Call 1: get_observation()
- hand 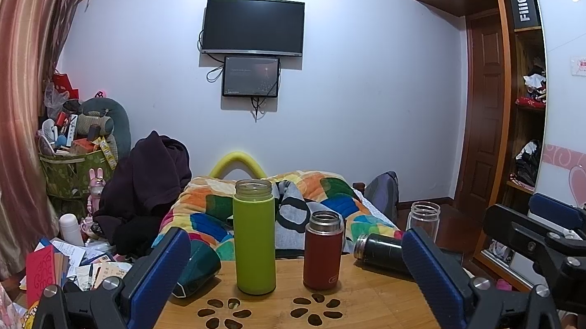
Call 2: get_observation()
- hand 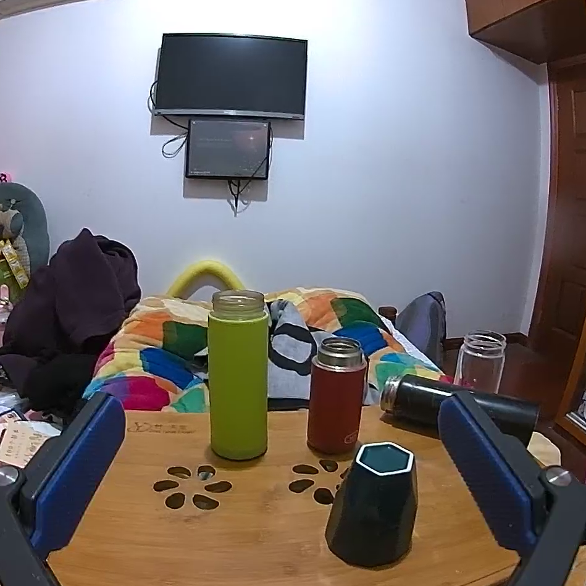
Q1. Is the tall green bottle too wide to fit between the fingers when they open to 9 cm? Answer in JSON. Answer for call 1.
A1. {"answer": false}

